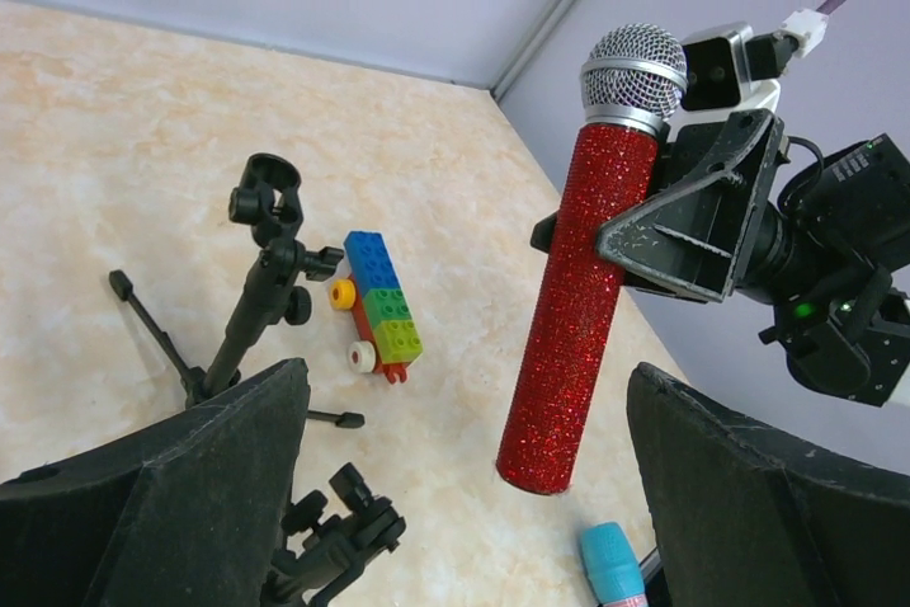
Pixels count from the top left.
Left or right of the claw is the multicoloured block toy at (368, 295)?
For the multicoloured block toy at (368, 295), it's left.
How far in front of the tool tip does the multicoloured block toy at (368, 295) sit along the approach axis, ignoring sideways offset? In millimetres, please.
Around 235 mm to go.
Would the hand remain short of the red mic at (633, 81) following a 400 mm forward move along its axis? (yes/no)
no
The gripper must shift which way to line up with the red mic at (633, 81), left or right?
Hmm, right.
